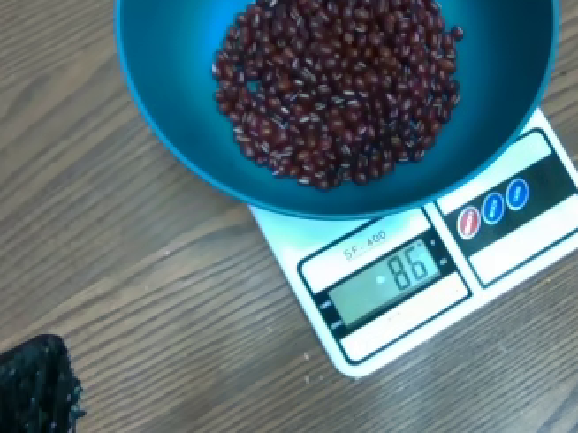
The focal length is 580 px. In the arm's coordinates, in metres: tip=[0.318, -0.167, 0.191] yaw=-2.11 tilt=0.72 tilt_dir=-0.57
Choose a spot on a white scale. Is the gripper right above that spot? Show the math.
White scale: pixel (531, 207)
Where the gripper would land: (340, 339)
Gap right in the image ≈ 0.094 m
Gap up in the image ≈ 0.065 m
Image right, in the arm's axes = (cos(yaw), sin(yaw)) = (cos(-2.11), sin(-2.11)) = (-0.513, -0.858)
Image up, in the arm's axes = (-sin(yaw), cos(yaw)) = (0.858, -0.513)
Move = gap right · image right + gap up · image up = 0.094 · (-0.513, -0.858) + 0.065 · (0.858, -0.513) = (0.008, -0.114) m
Target = tip + move = (0.318, -0.167) + (0.008, -0.114) = (0.326, -0.281) m
Distance to move = √(0.008² + (-0.114)²) = 0.114 m
Lined up (within 0.02 m)? 0.114 ≥ 0.02, so no
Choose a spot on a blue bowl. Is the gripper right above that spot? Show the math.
Blue bowl: pixel (179, 41)
Where the gripper would land: (340, 339)
Gap right in the image ≈ -0.075 m
Gap up in the image ≈ 0.127 m
Image right, in the arm's axes = (cos(yaw), sin(yaw)) = (cos(-2.11), sin(-2.11)) = (-0.513, -0.858)
Image up, in the arm's axes = (-sin(yaw), cos(yaw)) = (0.858, -0.513)
Move = gap right · image right + gap up · image up = -0.075 · (-0.513, -0.858) + 0.127 · (0.858, -0.513) = (0.147, -0.001) m
Target = tip + move = (0.318, -0.167) + (0.147, -0.001) = (0.465, -0.168) m
Distance to move = √(0.147² + (-0.001)²) = 0.147 m
Lined up (within 0.02 m)? 0.147 ≥ 0.02, so no
